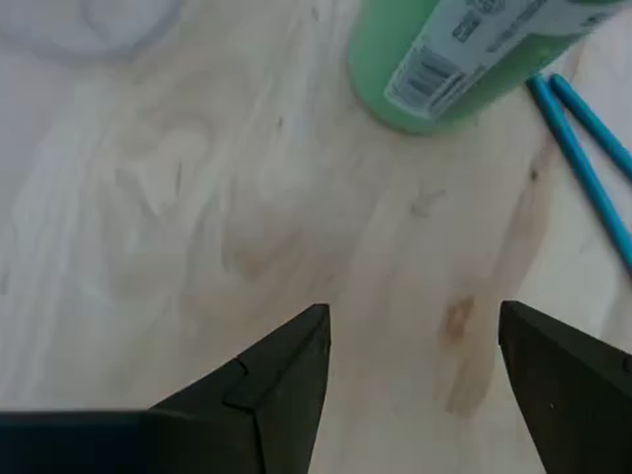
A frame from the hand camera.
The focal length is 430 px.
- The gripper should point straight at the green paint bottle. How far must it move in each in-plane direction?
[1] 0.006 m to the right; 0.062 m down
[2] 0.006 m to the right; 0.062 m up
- 2
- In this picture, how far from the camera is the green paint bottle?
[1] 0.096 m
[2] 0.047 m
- 1
